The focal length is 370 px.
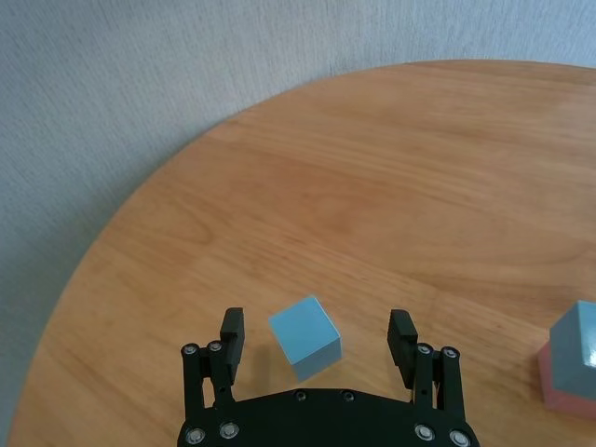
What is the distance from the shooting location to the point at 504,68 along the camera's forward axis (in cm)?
38.3

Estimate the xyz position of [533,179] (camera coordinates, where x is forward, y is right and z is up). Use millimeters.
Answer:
(281, 186, 37)

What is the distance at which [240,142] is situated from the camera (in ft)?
1.211

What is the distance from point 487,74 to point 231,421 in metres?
0.416

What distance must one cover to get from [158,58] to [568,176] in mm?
359

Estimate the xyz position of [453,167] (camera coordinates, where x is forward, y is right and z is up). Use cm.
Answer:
(30.2, 13.3, 5.0)

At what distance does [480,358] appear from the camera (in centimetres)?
20.3

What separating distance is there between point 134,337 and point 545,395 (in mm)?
243

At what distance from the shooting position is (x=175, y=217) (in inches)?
12.37

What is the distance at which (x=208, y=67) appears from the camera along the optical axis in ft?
1.183

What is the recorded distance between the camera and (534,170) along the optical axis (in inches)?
11.28

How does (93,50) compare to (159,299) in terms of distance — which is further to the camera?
(93,50)

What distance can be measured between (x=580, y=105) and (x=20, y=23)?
468 millimetres

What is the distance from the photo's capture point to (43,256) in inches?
15.45

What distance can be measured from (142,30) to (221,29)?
0.234 feet

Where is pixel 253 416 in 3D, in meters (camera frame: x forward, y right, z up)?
(0.103, -0.011, -0.053)

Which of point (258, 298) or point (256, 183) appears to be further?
point (256, 183)

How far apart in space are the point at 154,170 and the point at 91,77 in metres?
0.111

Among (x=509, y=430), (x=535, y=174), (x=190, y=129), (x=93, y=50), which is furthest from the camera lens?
(x=190, y=129)

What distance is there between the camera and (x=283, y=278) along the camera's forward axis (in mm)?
257

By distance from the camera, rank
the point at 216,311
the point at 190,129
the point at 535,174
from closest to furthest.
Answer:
the point at 216,311 < the point at 535,174 < the point at 190,129

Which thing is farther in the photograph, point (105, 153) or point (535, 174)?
point (105, 153)

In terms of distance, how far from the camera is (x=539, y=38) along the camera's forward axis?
605 mm
